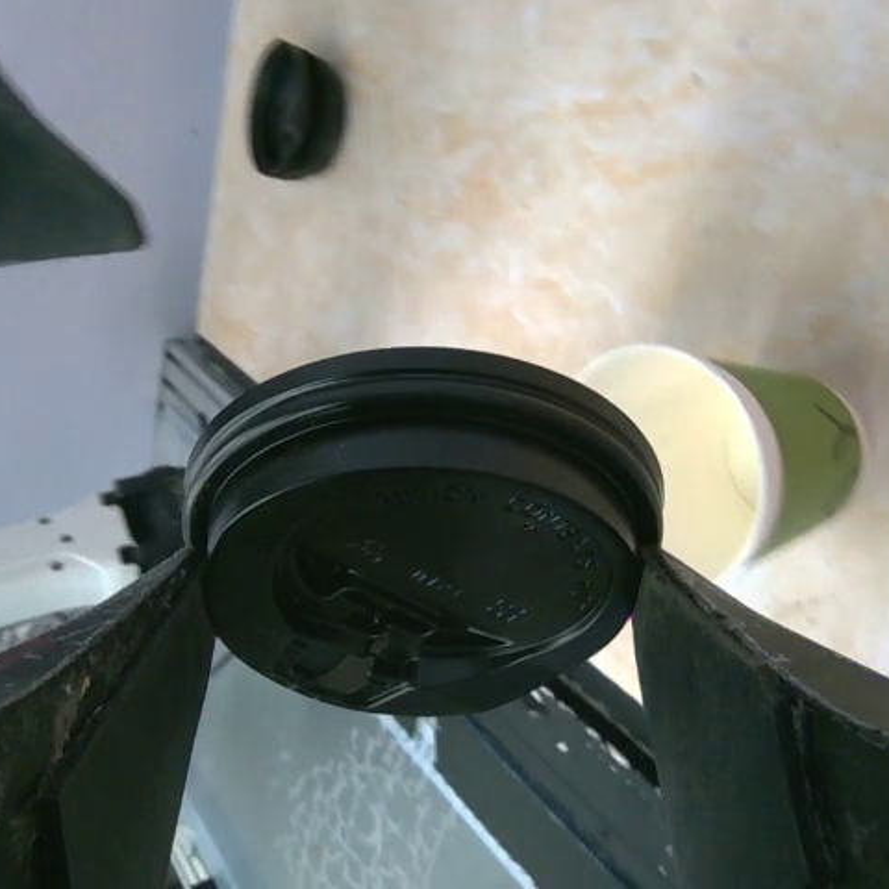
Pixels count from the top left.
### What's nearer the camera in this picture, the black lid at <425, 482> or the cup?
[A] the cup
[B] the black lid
B

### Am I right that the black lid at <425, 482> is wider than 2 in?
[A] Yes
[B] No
A

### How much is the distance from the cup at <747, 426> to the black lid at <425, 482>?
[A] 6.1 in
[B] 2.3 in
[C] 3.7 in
A

